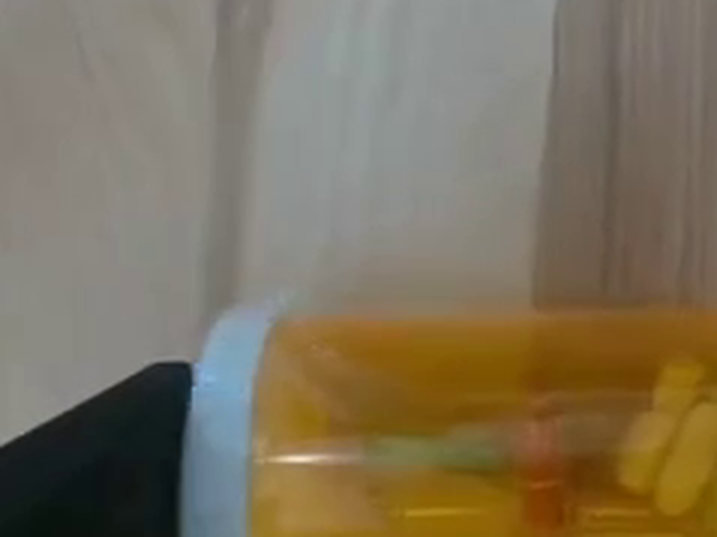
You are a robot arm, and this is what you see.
Find the distance between the surface at <439, 310> and the surface at <469, 187>. Measure in inches.
0.7 inches.
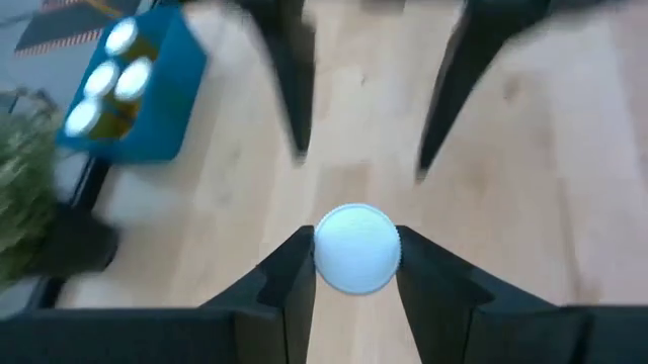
Find the distance between the surface at <472, 185> and the surface at <490, 71>. Measure in inches.
4.2 inches.
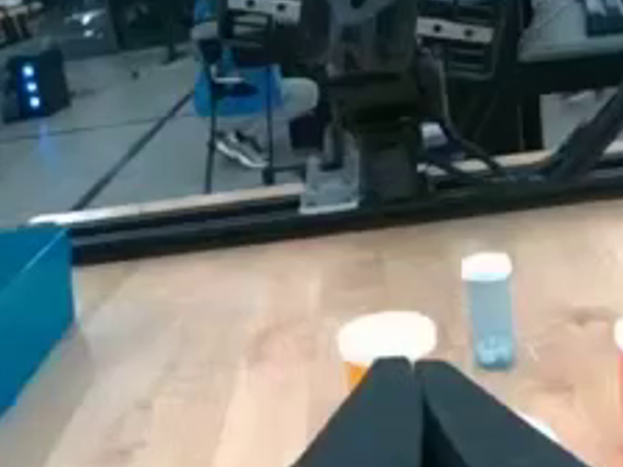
Find the distance between the surface at <34, 37> and the surface at <251, 273>. Measure in inches.
142.1 inches.
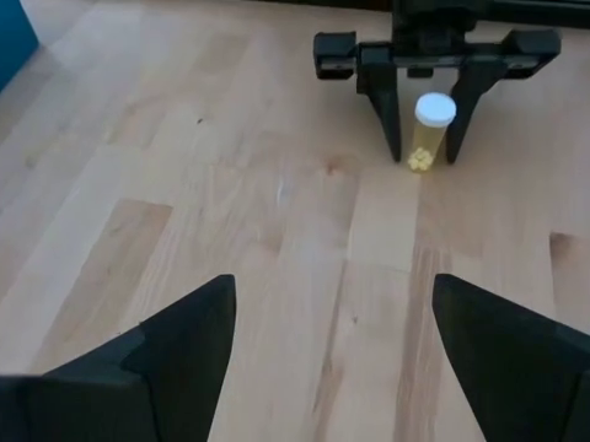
Find the distance between the surface at <382, 107> and the surface at <19, 91>. Measure in inches.
14.2 inches.
